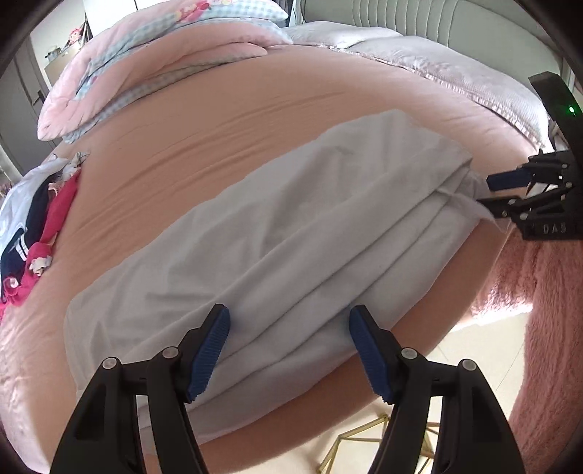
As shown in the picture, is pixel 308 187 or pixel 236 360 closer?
pixel 236 360

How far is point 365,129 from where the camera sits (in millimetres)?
175

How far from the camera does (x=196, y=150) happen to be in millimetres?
244

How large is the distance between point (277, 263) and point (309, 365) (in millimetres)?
58

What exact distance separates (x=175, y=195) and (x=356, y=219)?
0.586ft

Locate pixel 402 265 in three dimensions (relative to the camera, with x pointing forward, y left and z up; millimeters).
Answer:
(124, -69, -10)

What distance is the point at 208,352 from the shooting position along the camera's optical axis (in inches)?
3.19

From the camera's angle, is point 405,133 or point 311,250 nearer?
point 311,250

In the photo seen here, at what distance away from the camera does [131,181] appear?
0.776 feet

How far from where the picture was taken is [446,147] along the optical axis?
156 mm

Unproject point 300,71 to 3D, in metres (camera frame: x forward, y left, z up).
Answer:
(0.383, -0.026, 0.395)

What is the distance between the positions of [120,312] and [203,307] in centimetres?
7.3

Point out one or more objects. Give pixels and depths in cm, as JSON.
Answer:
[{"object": "pale grey garment", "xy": [276, 233], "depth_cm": 13.6}, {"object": "pink bed", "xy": [226, 123], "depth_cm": 27.2}]

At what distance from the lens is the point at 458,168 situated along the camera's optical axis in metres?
0.145

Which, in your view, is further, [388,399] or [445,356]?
[445,356]

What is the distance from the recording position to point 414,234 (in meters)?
0.130

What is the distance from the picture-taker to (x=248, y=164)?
21.4 cm

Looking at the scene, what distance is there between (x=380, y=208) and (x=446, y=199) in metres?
0.066
